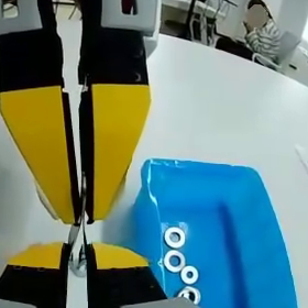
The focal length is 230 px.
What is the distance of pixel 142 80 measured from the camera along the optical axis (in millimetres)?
77

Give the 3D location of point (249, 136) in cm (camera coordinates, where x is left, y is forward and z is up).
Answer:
(-16.1, 36.4, 2.5)

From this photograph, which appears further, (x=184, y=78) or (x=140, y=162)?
(x=184, y=78)

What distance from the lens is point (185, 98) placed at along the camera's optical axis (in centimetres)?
38.5

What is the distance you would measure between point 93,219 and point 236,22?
4.670 meters

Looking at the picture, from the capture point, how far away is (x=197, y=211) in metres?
0.226

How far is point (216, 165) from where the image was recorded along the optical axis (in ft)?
0.665

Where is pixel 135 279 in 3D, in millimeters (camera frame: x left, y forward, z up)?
(4, 77, -46)

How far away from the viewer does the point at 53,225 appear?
0.171 metres

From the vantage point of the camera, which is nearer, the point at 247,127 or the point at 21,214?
the point at 21,214

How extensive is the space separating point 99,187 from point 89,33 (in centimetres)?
5.4

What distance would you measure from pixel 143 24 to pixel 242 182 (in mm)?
184

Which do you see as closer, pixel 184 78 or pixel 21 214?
pixel 21 214

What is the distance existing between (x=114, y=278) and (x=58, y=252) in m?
0.032

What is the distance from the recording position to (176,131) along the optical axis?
0.311 metres

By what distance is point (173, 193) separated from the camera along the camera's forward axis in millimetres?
212

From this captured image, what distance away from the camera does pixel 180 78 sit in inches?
17.23
